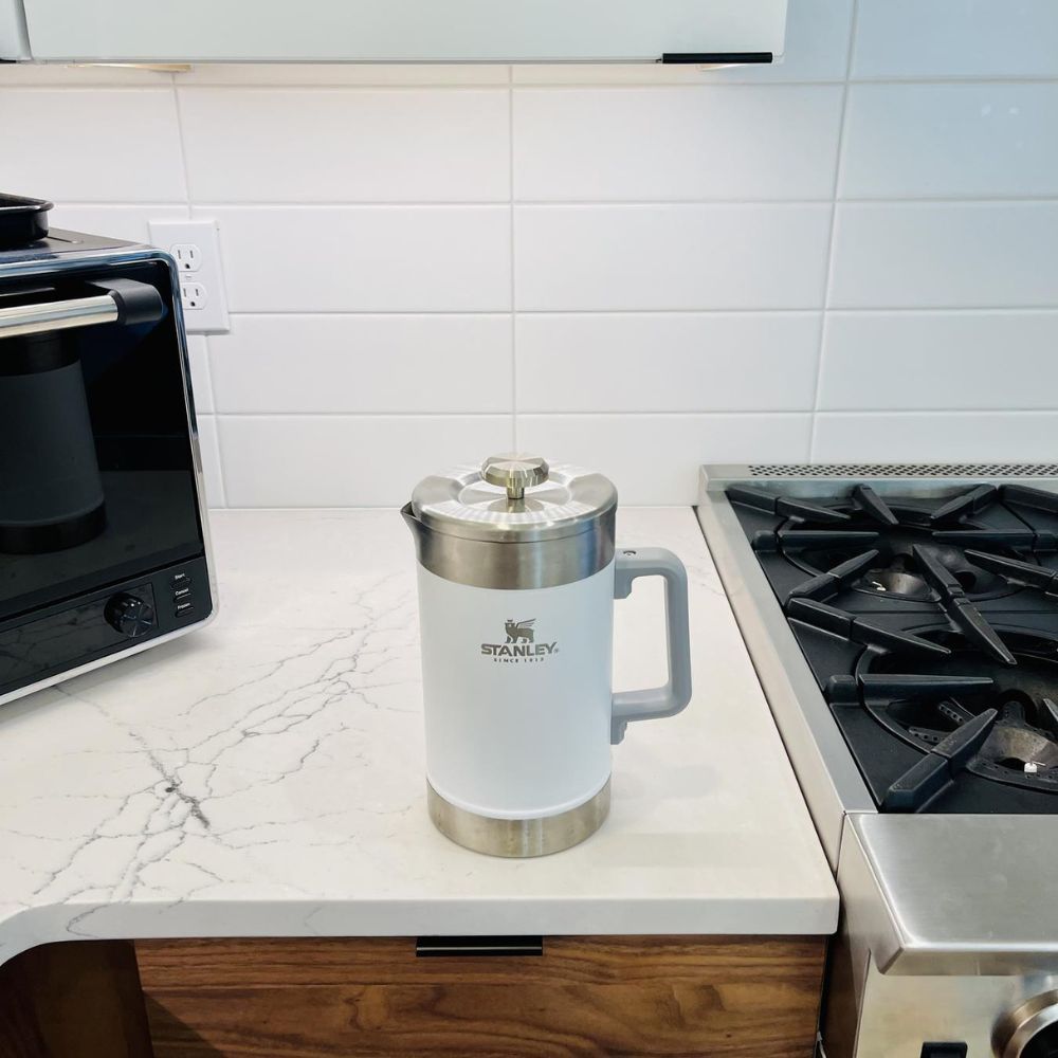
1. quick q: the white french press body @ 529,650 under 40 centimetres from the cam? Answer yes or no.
No.
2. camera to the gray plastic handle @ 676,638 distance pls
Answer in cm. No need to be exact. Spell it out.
One hundred six centimetres.
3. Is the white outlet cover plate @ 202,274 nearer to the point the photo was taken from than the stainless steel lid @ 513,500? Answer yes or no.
No.
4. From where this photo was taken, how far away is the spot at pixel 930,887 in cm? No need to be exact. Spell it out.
Ninety-eight centimetres.
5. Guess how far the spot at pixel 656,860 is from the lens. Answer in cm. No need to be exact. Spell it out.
One hundred five centimetres.
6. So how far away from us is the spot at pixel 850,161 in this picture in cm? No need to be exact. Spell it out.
One hundred forty-four centimetres.
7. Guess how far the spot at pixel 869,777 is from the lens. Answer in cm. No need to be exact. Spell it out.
One hundred six centimetres.
